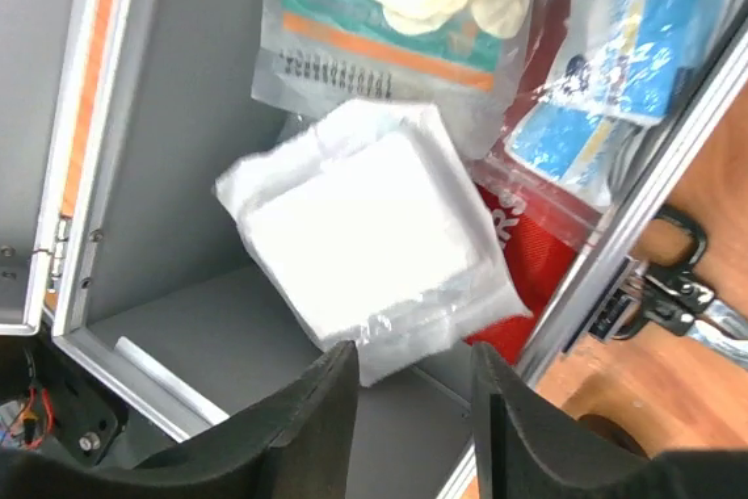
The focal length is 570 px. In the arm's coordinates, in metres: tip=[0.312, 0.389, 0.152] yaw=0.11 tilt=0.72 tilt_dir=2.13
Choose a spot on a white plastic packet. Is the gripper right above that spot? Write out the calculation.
White plastic packet: pixel (353, 205)
Going straight down, the gripper lands at: (499, 283)
Error right in the picture ≈ -0.052 m
Error up in the picture ≈ 0.032 m
Picture right, in the arm's axes = (cos(yaw), sin(yaw)) = (cos(0.11), sin(0.11)) = (0.994, 0.110)
Picture up, in the arm's axes = (-sin(yaw), cos(yaw)) = (-0.110, 0.994)
Move = error right × picture right + error up × picture up = -0.052 × (0.994, 0.110) + 0.032 × (-0.110, 0.994) = (-0.055, 0.026) m
New position = tip + move = (0.312, 0.389) + (-0.055, 0.026) = (0.257, 0.415) m
Distance to move = √((-0.055)² + 0.026²) = 0.061 m
Lined up (within 0.02 m)? 0.061 ≥ 0.02, so no
